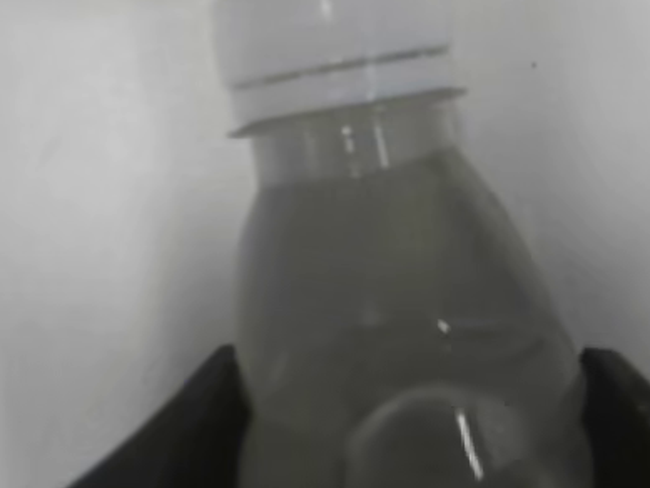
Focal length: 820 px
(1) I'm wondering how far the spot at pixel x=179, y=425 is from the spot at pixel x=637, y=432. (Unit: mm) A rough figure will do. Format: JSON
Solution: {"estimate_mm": 52}
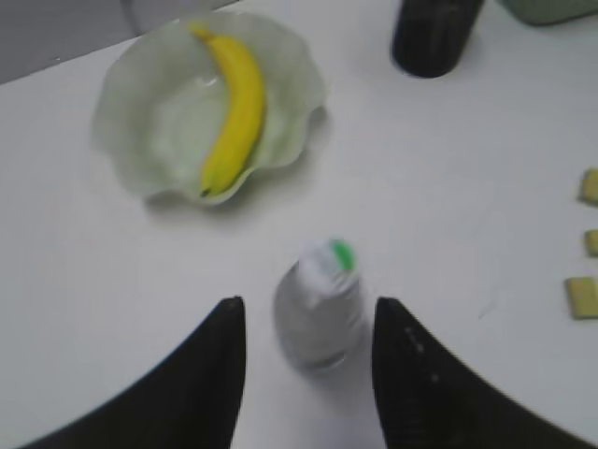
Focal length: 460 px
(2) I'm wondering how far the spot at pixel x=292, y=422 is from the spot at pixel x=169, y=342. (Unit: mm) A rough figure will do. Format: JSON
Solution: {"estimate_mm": 118}
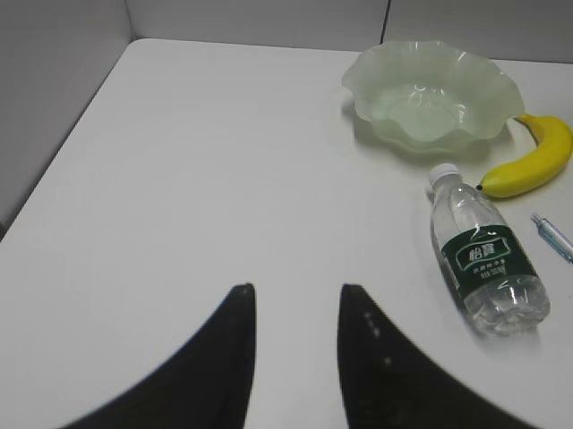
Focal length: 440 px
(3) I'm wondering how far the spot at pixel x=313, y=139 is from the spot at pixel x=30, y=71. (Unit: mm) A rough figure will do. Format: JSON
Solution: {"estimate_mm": 321}
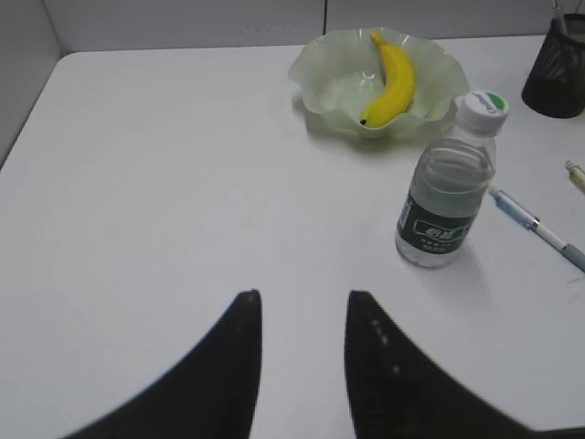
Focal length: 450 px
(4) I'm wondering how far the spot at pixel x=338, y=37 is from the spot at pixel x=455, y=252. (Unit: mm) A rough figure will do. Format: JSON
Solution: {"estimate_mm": 345}
